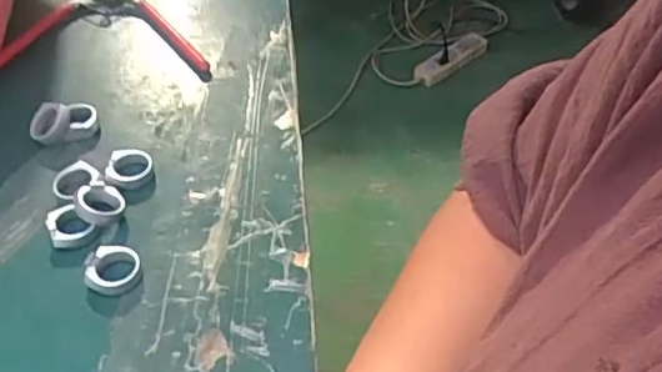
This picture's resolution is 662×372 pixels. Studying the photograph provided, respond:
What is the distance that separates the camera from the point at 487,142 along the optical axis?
331mm

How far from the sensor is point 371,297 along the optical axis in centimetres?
121.8

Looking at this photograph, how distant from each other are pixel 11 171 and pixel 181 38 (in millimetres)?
149

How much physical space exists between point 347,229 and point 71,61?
89.3cm

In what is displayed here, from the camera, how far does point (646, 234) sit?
188 millimetres

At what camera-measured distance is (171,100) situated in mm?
453

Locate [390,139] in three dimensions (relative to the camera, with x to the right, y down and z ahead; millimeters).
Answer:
(128, -101, 1524)

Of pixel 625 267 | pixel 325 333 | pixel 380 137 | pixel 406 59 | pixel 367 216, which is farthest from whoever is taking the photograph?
pixel 406 59

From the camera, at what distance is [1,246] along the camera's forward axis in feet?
1.22

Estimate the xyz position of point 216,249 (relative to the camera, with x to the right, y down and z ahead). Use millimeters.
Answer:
(-60, 33, 369)

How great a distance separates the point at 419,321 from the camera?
11.52 inches

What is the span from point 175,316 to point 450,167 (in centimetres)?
122.2

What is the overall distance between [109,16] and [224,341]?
0.29 meters

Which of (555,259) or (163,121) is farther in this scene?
(163,121)

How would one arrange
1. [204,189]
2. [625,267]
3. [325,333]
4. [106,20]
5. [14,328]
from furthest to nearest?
1. [325,333]
2. [106,20]
3. [204,189]
4. [14,328]
5. [625,267]

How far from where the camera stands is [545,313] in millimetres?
213

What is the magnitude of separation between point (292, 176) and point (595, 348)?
0.808 ft

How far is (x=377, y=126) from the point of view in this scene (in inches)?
60.13

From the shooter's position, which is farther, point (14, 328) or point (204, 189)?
point (204, 189)

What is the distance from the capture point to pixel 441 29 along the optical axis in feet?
6.08

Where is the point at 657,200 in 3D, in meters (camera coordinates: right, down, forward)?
(0.087, 0.004, 0.188)

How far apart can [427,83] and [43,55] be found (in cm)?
128.2

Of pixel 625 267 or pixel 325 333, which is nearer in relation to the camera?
pixel 625 267
